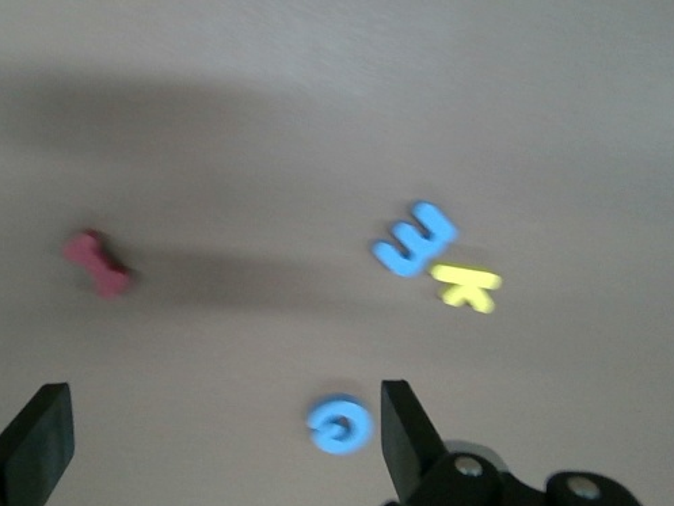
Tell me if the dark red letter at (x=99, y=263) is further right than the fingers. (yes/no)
no

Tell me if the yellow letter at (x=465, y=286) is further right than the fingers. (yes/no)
yes

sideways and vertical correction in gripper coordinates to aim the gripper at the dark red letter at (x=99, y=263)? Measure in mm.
left: 63 millimetres / up: 20 millimetres

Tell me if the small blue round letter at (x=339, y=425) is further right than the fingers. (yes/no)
yes

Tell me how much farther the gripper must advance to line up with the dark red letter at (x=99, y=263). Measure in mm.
approx. 79 millimetres

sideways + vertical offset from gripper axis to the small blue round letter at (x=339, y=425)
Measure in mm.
right: 51 millimetres / down: 68 millimetres

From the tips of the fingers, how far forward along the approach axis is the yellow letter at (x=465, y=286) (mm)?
approx. 87 millimetres

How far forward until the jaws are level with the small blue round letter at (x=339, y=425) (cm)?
approx. 9.5 centimetres

